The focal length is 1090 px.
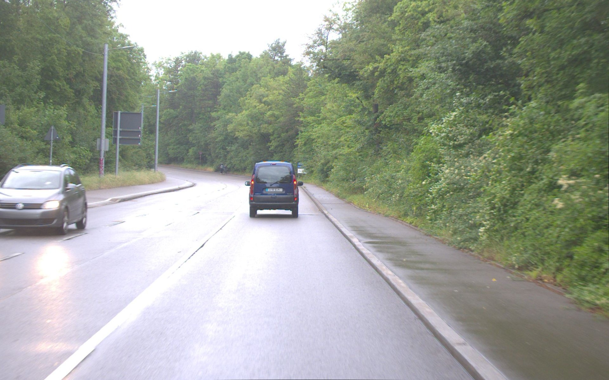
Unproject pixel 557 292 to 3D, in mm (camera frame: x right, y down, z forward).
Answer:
(3115, 1289, 13297)

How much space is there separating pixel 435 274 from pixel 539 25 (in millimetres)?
5868

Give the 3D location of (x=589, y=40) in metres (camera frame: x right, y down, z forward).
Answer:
(4.33, -2.18, 16.39)

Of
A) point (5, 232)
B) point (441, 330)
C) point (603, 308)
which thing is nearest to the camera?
point (441, 330)

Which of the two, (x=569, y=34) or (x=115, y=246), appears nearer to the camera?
(x=569, y=34)

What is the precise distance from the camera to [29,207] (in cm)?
2438

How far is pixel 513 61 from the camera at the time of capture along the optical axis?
21.5 m

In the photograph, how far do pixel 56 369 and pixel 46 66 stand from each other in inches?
2116

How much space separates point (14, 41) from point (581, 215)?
54574mm

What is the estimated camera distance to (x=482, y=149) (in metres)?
22.3

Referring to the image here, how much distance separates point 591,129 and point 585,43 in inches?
65.2

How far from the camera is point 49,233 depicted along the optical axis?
23.5 metres

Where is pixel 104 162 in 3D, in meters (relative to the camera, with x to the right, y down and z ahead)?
(-12.81, -1.51, 70.47)

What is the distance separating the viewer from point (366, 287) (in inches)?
547

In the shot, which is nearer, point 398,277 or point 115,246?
point 398,277

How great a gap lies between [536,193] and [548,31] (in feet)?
10.2

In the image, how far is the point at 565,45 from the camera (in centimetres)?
1710

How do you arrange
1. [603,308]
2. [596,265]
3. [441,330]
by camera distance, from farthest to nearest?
[596,265] > [603,308] > [441,330]

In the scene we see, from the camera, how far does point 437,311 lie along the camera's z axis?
1096 centimetres

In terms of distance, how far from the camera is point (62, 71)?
65469 mm

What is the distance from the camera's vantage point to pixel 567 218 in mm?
13337

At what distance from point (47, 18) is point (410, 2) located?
3652 centimetres

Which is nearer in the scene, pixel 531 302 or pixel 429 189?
pixel 531 302
